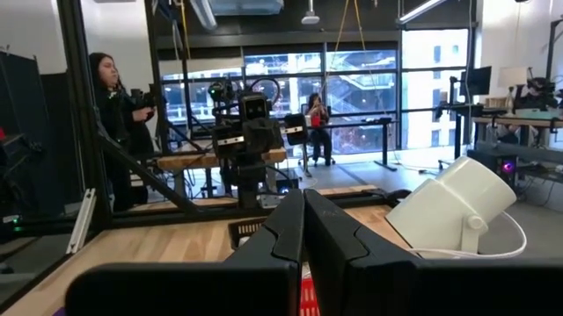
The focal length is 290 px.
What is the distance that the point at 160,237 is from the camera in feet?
2.095

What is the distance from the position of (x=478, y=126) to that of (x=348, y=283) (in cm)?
404.9

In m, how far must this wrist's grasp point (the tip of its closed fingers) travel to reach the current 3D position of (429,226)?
0.355

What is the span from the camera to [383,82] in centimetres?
460.5

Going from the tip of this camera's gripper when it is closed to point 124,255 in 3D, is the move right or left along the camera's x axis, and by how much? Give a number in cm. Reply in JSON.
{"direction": "left", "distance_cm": 31.9}

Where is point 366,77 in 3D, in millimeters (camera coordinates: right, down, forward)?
(1391, -1249, 4581)

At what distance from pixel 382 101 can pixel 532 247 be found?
2988 millimetres

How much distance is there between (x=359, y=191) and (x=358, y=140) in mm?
3950

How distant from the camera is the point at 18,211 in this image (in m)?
0.714

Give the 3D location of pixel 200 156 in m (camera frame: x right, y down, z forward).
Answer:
(-0.475, 0.008, 1.707)

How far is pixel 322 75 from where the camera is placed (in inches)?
178.46

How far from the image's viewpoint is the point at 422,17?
4.534 metres

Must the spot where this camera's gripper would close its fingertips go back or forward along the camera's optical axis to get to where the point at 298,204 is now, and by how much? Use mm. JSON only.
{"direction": "back", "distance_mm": 19}

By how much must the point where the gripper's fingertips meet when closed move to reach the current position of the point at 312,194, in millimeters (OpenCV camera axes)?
(1, -5, -9)

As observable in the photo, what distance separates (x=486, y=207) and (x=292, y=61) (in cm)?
438.0

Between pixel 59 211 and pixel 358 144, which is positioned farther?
pixel 358 144

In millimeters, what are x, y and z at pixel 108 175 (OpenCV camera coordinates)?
(-423, 51, 703)

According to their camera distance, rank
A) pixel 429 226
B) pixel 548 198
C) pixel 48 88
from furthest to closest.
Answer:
pixel 48 88 > pixel 548 198 > pixel 429 226

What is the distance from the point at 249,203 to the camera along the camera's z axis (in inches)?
28.16

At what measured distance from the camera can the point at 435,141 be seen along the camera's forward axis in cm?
477.2

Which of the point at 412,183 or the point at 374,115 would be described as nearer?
the point at 412,183

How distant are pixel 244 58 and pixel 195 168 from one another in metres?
3.149

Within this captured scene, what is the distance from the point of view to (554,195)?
9.455 ft

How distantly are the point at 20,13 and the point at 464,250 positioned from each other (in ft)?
13.744

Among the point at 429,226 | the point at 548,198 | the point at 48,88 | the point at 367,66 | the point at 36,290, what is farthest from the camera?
the point at 367,66

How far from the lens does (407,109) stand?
4.672 meters

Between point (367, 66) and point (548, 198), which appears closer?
point (548, 198)
